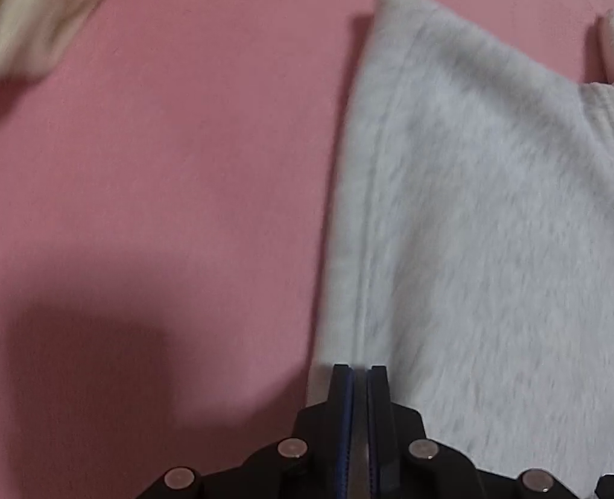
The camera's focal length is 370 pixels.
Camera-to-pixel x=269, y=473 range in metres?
0.068 m.
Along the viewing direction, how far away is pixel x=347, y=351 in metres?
0.131 m.
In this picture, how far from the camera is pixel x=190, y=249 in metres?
0.146 m.
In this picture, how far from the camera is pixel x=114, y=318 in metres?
0.136 m.
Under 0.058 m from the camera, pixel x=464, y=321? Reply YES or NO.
NO.
